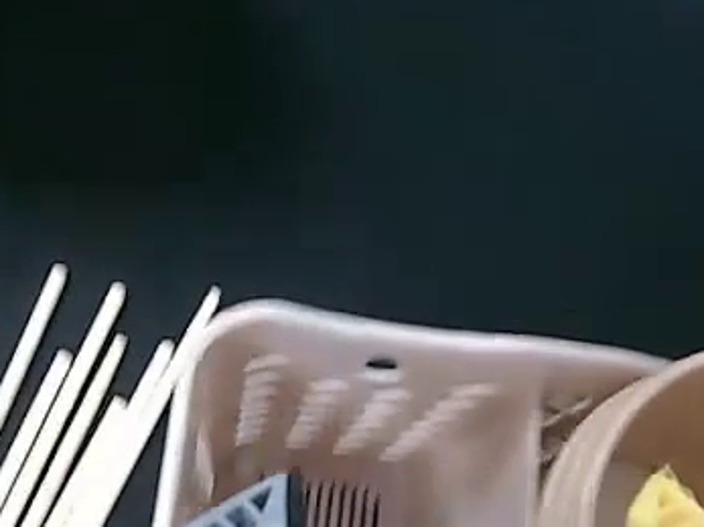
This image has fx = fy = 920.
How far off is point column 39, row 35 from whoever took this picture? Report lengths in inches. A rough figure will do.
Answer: 14 inches.
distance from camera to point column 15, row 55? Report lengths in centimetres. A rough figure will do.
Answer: 36 centimetres.
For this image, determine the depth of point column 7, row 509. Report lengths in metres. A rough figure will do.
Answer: 0.31 metres.
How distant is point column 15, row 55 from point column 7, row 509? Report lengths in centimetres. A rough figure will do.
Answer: 17 centimetres.
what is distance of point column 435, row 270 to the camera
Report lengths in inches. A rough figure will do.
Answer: 14 inches.
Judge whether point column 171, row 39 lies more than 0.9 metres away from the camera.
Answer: No.
